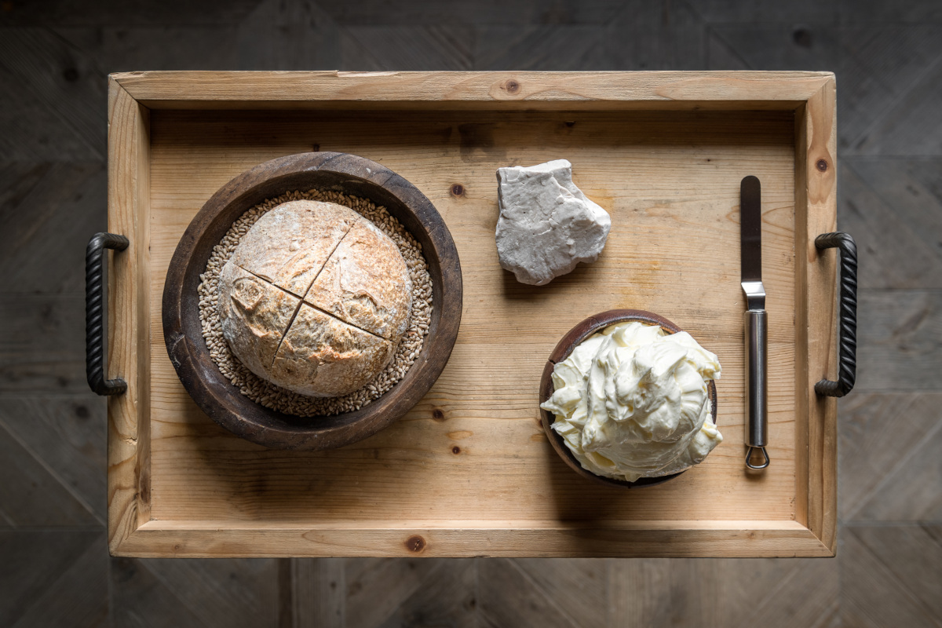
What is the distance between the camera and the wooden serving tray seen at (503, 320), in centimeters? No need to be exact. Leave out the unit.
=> 61
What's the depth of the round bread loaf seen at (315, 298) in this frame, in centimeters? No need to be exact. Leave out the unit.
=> 51
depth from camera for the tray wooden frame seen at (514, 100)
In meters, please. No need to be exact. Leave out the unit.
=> 0.58
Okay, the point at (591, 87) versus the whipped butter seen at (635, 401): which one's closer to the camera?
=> whipped butter seen at (635, 401)
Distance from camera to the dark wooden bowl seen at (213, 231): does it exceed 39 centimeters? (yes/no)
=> Yes.
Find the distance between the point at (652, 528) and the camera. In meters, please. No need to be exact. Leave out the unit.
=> 0.58
